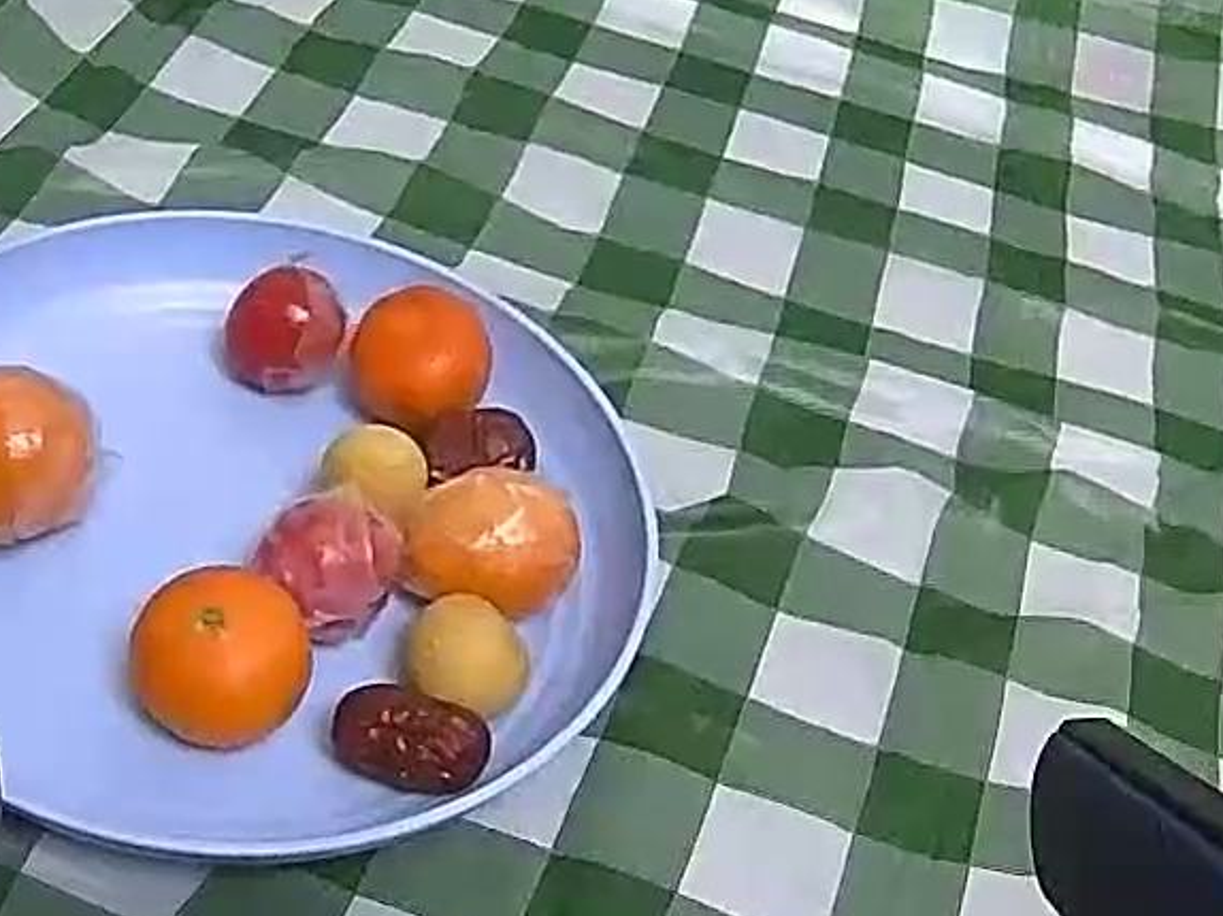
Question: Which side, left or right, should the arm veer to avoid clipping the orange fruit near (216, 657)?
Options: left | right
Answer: right

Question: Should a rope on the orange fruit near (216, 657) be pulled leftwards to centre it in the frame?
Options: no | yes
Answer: no

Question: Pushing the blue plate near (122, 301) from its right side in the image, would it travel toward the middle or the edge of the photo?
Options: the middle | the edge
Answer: the edge

